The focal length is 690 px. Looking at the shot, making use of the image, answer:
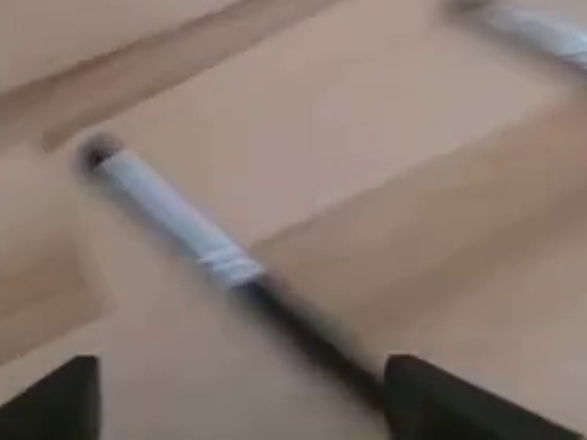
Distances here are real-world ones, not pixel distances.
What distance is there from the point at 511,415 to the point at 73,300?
9.0 cm

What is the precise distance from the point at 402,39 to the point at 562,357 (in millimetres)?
76

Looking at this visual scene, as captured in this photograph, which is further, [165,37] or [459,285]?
[165,37]

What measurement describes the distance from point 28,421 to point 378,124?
0.338 ft

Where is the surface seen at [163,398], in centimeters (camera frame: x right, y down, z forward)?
(-2.6, 3.5, 13.3)

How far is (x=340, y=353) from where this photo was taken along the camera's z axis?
137 mm

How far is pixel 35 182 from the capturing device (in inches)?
5.90

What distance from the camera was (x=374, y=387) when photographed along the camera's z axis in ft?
0.441

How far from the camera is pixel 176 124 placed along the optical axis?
0.509ft

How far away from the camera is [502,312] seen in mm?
141

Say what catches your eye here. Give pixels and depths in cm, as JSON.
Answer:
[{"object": "silver-collared brush", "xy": [201, 246], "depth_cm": 14.5}]

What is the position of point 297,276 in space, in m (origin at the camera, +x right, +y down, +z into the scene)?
(0.000, 0.012, 0.143)

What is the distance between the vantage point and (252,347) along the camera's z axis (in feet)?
0.449

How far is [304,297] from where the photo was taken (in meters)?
0.141

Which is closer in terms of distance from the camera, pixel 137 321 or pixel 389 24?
pixel 137 321

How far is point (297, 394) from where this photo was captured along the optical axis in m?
0.134

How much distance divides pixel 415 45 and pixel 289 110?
0.032 meters
